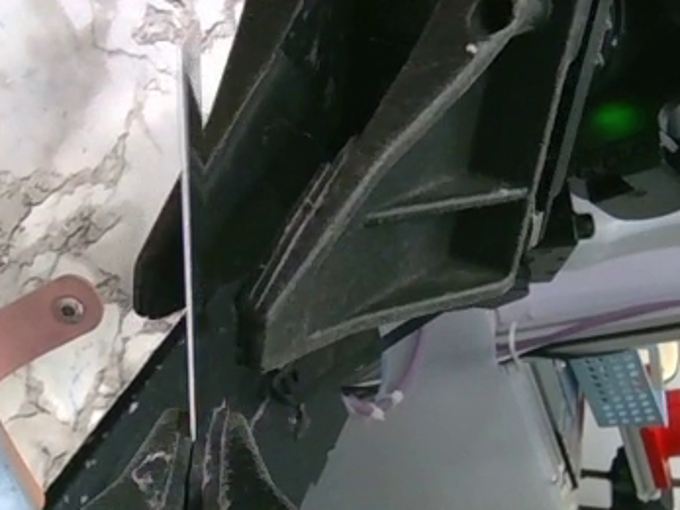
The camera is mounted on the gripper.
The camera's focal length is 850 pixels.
Looking at the spot at pixel column 14, row 361 and the spot at pixel column 377, row 505, what sits nearer the lens is the spot at pixel column 14, row 361.
Of the spot at pixel column 677, row 509 and the spot at pixel column 163, row 24, the more remote from the camera is the spot at pixel column 677, row 509.
A string stretched from the spot at pixel column 171, row 244 to the spot at pixel column 469, row 420 would measure 583 mm.
The estimated depth of the spot at pixel column 171, row 244 from the camera is 164 mm.
The depth of the spot at pixel column 469, row 420 is 712 mm.
distance from the spot at pixel column 377, row 505 to the spot at pixel column 677, row 509 is roughly 2505 mm
